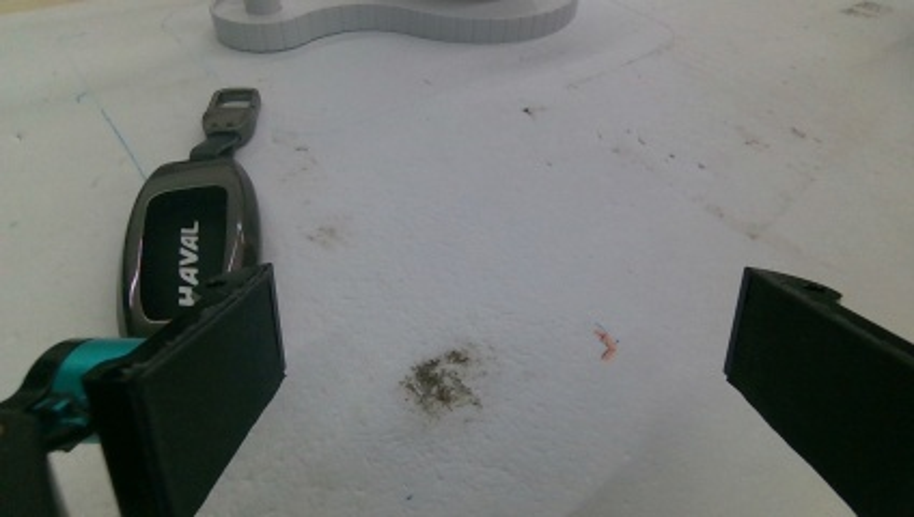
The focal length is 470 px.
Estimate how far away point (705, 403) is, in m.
0.138
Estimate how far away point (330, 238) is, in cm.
17.0
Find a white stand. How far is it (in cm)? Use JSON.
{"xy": [261, 26], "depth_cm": 25.9}
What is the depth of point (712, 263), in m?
0.177
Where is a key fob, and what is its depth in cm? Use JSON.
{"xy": [192, 242], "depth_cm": 15.3}
